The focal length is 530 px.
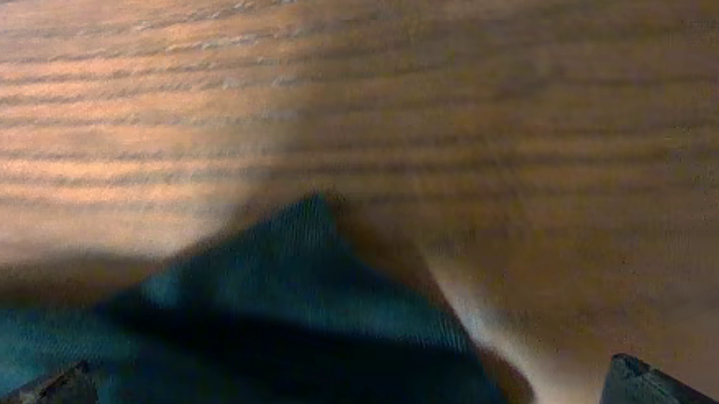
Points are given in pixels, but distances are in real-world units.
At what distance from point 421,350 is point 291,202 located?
43 mm

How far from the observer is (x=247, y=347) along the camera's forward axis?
0.405 feet

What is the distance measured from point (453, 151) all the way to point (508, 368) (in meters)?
0.047

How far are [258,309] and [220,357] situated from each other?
17mm

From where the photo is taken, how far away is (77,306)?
0.438ft

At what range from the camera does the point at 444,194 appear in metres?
0.112

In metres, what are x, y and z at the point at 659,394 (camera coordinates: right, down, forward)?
(0.045, 0.029, 0.080)

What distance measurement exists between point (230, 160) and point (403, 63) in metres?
0.044

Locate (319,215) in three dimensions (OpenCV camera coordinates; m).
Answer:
(-0.009, 0.003, 0.117)

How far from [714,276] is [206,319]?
0.351 feet

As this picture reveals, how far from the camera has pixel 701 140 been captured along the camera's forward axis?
10.1cm

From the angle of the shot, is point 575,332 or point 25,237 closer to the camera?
point 575,332

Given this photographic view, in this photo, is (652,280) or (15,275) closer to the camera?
(652,280)

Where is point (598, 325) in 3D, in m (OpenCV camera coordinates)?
(0.048, 0.025, 0.108)

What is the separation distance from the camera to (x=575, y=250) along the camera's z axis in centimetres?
10.8

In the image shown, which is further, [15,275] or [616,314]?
[15,275]

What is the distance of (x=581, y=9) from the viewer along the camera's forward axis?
0.340 ft

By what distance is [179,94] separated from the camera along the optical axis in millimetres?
123

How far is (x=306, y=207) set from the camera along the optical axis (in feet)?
0.386

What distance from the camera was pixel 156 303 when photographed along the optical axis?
0.414 ft
